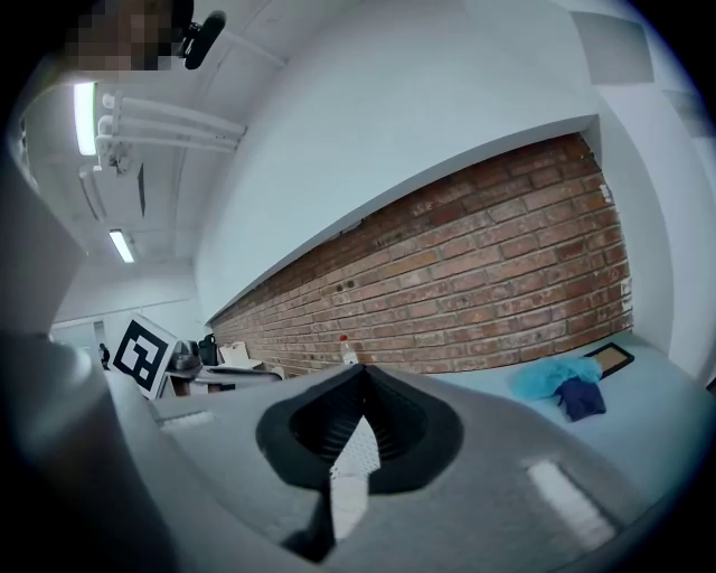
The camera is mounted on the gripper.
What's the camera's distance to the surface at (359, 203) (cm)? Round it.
~52 cm
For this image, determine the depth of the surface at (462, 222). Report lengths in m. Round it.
~0.49 m
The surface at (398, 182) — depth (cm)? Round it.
~45 cm
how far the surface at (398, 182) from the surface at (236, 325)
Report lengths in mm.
~2305 mm
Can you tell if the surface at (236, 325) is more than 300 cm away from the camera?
no
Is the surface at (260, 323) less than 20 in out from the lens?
no
